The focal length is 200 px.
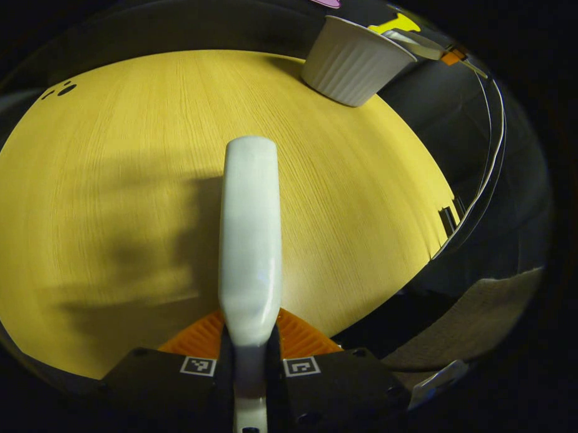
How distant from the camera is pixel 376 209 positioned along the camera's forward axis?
275mm

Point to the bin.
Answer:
(354, 67)

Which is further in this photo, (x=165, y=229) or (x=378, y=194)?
(x=378, y=194)

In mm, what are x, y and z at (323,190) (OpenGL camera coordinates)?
(43, 35, -242)

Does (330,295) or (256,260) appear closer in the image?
(256,260)

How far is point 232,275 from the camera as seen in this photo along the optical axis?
0.093m

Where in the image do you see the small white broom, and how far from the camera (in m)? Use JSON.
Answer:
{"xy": [251, 233], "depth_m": 0.102}

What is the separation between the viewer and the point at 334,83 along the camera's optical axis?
294mm

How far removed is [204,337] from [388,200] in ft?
1.023

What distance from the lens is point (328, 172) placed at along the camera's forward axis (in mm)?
255

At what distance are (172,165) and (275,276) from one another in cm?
16.4

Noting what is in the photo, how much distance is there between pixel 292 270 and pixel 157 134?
8.94 inches

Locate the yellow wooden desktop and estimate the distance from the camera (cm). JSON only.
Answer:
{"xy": [110, 195], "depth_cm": 13.8}

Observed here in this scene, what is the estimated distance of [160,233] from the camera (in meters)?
0.152

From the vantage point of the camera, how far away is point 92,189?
0.424ft

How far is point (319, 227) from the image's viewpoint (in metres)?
0.225

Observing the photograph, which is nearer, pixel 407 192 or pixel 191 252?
pixel 191 252

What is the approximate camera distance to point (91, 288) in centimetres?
10.6

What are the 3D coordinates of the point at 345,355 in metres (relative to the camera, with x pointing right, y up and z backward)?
(0.030, -0.069, -0.067)

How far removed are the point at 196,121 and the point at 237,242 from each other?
0.645 ft
